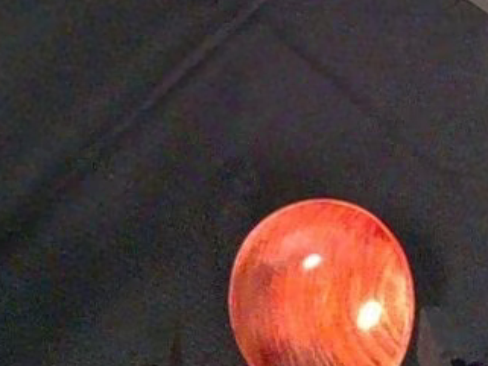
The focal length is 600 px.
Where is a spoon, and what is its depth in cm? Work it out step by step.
Pixel: (321, 307)
Edges: (230, 324), (414, 324)
Span in pixels = 414 - 230 = 184 px
Real span ~ 5.8 cm
Distance = focal length * real span / span in pixels = 600 * 5.8 / 184 = 18.9 cm
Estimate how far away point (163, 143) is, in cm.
24.7
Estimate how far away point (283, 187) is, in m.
0.239
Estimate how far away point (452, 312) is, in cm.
21.9
